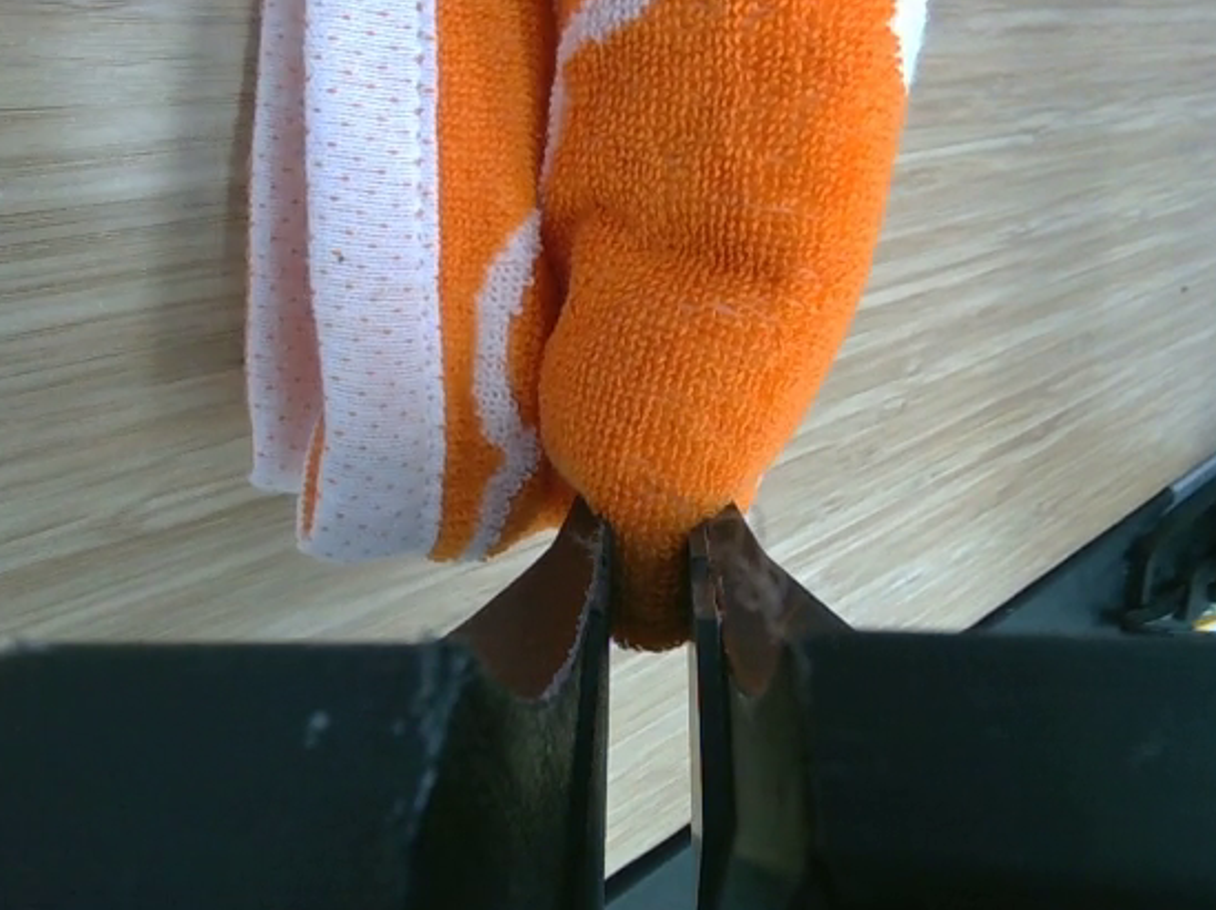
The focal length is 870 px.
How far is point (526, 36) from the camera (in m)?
0.125
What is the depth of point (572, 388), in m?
0.117
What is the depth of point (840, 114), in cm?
11.1
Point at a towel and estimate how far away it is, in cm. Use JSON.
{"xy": [581, 100], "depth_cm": 11.6}
